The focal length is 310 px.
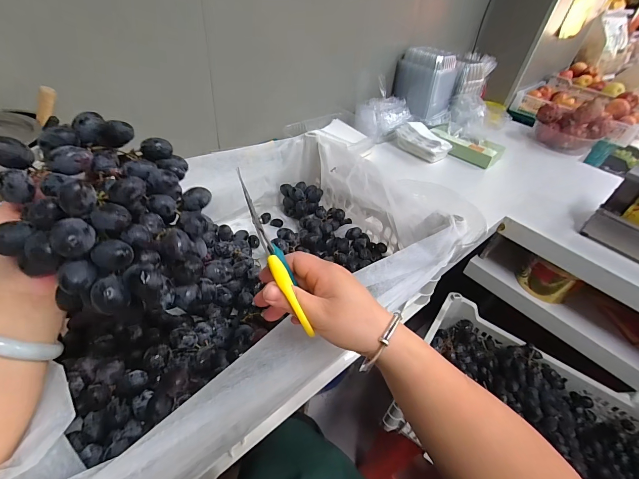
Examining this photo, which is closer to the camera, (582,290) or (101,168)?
(101,168)

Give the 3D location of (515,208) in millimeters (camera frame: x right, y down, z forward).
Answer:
(513, -80, 810)

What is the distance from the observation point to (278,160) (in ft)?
1.985

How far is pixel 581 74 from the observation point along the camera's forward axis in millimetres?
1387

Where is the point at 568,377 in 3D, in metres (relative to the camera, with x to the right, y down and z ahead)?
(0.576, 0.319, 0.715)

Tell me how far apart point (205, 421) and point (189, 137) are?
654mm

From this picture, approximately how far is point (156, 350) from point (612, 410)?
3.023 ft

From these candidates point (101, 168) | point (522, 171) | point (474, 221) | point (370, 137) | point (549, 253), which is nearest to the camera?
point (101, 168)

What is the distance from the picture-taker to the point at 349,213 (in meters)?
0.620

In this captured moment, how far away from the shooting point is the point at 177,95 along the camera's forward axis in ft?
2.152

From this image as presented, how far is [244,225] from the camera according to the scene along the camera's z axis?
0.612 metres

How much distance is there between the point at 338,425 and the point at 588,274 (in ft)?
2.949

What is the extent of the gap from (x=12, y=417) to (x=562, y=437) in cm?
87.3

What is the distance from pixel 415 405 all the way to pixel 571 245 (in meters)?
0.665

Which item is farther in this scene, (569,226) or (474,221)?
(569,226)

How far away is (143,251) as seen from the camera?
0.765 feet

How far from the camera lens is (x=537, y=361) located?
723 millimetres

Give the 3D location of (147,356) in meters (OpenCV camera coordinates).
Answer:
(-0.180, 0.123, 0.324)

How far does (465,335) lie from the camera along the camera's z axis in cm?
78.8

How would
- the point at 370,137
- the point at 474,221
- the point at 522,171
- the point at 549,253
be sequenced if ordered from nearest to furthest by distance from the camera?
the point at 474,221, the point at 549,253, the point at 370,137, the point at 522,171

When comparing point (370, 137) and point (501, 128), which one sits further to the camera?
point (501, 128)

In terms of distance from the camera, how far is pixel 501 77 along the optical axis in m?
1.302

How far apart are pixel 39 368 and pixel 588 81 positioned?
1.940m
